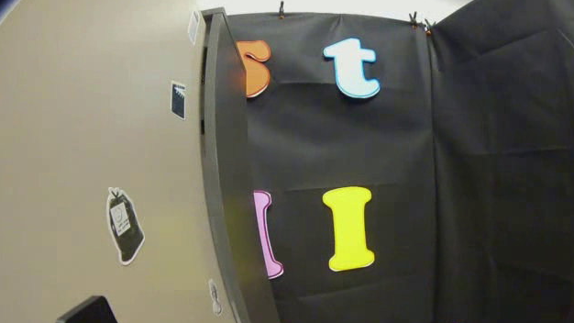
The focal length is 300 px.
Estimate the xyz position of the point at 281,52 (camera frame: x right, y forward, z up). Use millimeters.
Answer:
(-44, 1009, 440)

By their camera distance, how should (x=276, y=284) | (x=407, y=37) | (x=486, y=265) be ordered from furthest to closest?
(x=407, y=37) > (x=276, y=284) > (x=486, y=265)

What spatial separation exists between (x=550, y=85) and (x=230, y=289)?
850 millimetres

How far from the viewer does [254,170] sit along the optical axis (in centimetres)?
95.9

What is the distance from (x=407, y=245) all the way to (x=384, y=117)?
0.529 m

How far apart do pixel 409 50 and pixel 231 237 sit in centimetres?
105.9

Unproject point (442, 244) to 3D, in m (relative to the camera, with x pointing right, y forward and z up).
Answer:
(0.550, 0.932, -0.337)

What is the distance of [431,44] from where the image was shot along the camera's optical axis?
1.053 meters

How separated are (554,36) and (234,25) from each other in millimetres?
1026

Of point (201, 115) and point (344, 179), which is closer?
point (201, 115)

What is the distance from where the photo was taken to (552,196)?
0.508 metres

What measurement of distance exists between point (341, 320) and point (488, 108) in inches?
37.87

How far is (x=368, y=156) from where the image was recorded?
985 millimetres

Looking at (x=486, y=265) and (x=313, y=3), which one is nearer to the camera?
(x=486, y=265)

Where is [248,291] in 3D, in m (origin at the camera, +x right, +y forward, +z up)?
(-0.071, 0.422, -0.221)

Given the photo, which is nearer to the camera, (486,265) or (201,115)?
(201,115)

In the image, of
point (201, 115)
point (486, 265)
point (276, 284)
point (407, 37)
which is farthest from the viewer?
point (407, 37)

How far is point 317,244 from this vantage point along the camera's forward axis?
3.084 feet

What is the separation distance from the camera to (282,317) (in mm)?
908

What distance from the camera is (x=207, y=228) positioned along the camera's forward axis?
1.259 ft

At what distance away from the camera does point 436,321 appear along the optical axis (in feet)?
2.990

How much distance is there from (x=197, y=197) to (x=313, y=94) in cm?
72.3

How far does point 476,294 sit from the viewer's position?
2.439 feet
